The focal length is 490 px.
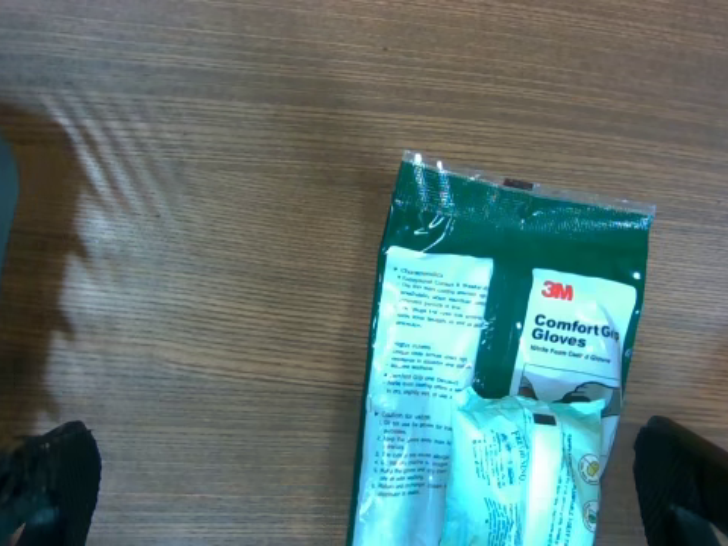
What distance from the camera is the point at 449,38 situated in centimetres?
25.6

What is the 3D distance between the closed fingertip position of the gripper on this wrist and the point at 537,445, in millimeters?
135

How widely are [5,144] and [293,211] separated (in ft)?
0.446

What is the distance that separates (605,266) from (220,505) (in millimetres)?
219

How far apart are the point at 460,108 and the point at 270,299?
0.452 ft

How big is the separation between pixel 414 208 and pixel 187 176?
0.364 feet

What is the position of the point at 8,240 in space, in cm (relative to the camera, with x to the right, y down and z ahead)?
(-16.5, -1.5, 23.3)

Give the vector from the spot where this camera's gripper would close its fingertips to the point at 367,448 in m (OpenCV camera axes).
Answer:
(0.000, 0.046, 0.130)

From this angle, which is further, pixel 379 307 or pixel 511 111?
pixel 511 111

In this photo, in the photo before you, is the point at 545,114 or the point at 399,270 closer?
the point at 399,270

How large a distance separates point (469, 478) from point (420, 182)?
0.133 m

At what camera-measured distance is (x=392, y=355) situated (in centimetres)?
22.9

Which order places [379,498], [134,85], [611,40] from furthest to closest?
[611,40], [134,85], [379,498]

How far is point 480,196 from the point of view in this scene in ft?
0.756

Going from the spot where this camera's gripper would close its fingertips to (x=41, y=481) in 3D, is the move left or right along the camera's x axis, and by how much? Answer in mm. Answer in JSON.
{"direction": "left", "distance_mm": 51}

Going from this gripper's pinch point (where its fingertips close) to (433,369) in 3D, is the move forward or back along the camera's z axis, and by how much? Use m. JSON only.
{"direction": "forward", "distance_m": 0.135}

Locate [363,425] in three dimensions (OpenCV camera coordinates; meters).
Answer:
(0.000, 0.070, 0.228)

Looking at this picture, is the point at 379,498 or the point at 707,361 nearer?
the point at 379,498

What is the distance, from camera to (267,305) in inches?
9.49

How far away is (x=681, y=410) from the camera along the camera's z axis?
0.841 feet

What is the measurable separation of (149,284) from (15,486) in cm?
17.7

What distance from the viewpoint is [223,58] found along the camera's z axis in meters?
0.245

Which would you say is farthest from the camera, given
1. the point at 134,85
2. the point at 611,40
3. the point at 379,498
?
the point at 611,40

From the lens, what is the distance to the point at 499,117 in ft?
0.840

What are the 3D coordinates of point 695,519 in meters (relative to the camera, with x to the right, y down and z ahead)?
(0.053, 0.039, 0.076)

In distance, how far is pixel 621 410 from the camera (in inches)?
9.48

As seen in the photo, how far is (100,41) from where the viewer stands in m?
0.241
